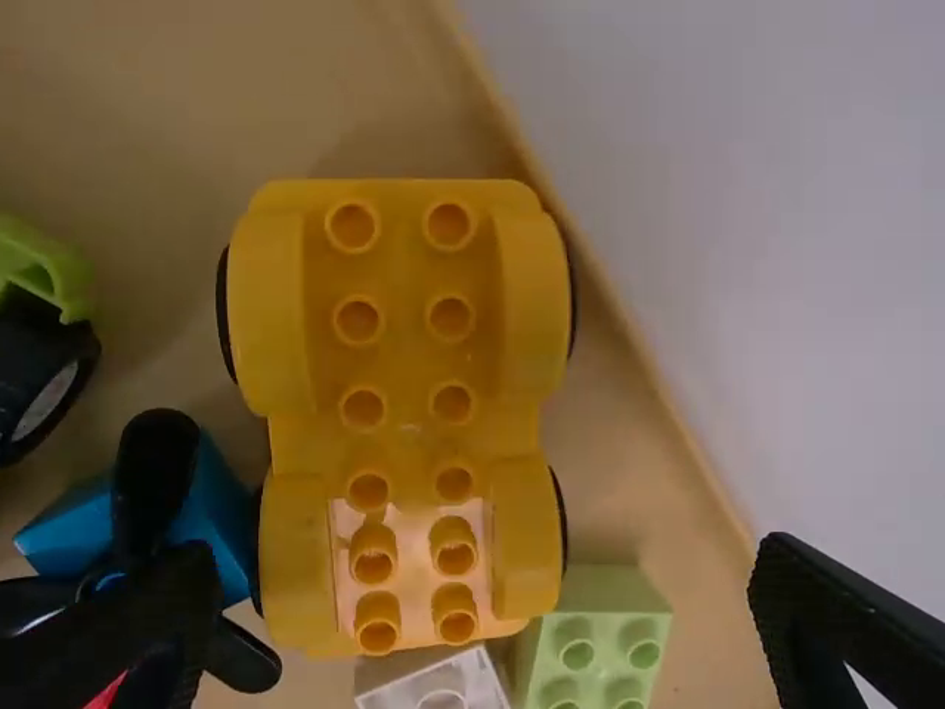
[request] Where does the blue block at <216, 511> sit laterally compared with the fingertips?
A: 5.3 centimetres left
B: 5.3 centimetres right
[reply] A
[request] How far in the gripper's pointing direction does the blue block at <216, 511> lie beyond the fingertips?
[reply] 1.7 centimetres
